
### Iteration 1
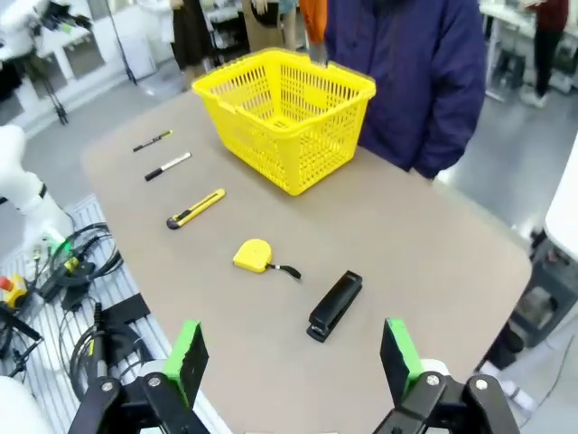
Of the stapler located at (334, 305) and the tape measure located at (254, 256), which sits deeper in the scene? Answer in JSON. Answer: {"result": "tape measure"}
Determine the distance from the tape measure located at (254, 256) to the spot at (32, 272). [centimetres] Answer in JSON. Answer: {"result_cm": 74.7}

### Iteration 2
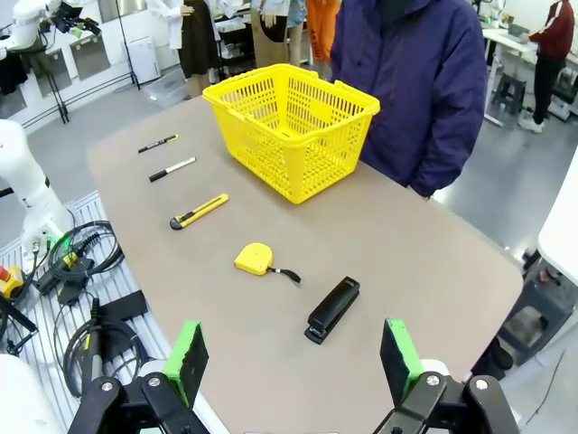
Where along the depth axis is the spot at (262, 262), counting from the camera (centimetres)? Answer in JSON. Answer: {"result_cm": 58.4}

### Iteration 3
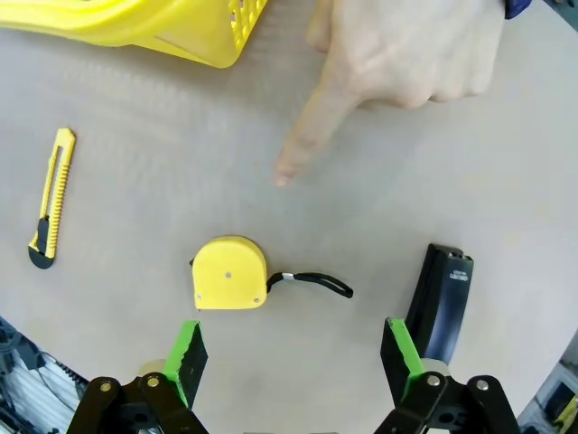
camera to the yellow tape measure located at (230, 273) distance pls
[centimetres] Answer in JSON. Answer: {"result_cm": 24.8}
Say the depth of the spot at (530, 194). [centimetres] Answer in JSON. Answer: {"result_cm": 25.0}
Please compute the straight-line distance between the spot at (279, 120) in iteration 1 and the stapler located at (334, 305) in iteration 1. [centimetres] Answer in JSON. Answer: {"result_cm": 58.0}
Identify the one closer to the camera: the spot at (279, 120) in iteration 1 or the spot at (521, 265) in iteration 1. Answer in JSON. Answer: {"result": "spot at (521, 265) in iteration 1"}

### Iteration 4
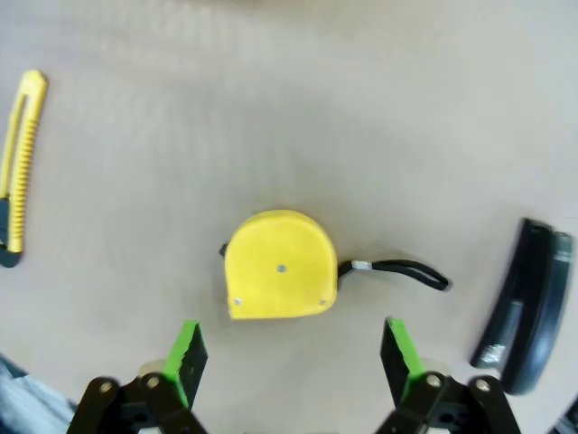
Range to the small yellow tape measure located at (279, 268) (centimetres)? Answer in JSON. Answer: {"result_cm": 16.7}

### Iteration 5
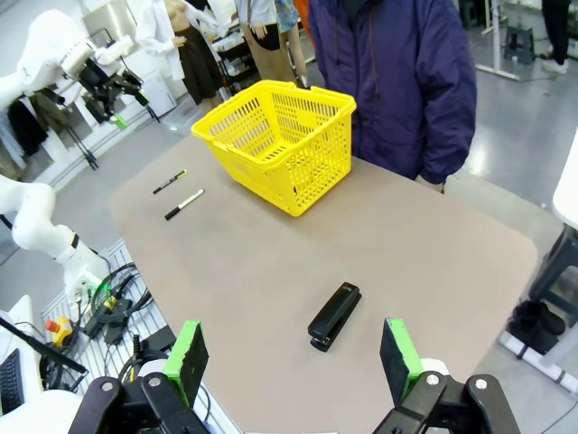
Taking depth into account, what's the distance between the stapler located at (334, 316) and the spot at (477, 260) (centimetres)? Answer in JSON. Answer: {"result_cm": 28.1}
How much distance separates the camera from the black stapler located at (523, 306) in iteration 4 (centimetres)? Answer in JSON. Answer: {"result_cm": 17.1}
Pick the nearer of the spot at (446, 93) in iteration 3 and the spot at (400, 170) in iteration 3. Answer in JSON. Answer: {"result": "spot at (446, 93) in iteration 3"}
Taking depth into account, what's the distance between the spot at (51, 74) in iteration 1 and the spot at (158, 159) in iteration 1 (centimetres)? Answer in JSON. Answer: {"result_cm": 364.3}
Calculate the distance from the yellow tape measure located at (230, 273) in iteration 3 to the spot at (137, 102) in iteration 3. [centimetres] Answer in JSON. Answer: {"result_cm": 16.3}
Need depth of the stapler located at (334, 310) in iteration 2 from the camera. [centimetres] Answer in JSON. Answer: {"result_cm": 48.6}
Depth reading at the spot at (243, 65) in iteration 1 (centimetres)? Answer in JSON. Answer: {"result_cm": 74.6}
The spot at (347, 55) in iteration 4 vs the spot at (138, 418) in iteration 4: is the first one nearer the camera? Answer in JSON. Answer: {"result": false}
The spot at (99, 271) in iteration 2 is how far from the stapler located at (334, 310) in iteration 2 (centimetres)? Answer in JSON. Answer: {"result_cm": 62.6}
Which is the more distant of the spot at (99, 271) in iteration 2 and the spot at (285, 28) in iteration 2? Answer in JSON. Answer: {"result": "spot at (285, 28) in iteration 2"}
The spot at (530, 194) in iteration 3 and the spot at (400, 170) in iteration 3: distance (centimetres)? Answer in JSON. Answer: {"result_cm": 14.0}
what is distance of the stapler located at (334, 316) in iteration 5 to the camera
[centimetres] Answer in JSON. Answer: {"result_cm": 50.3}
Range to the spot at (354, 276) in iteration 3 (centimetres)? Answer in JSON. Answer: {"result_cm": 26.8}
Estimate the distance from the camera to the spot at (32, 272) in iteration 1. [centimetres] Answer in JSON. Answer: {"result_cm": 76.7}
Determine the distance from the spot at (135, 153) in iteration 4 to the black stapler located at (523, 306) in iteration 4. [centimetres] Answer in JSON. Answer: {"result_cm": 26.0}
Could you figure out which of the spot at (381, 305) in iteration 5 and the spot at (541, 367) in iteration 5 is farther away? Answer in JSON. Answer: {"result": "spot at (541, 367) in iteration 5"}
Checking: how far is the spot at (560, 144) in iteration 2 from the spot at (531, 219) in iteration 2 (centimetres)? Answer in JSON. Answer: {"result_cm": 158.1}
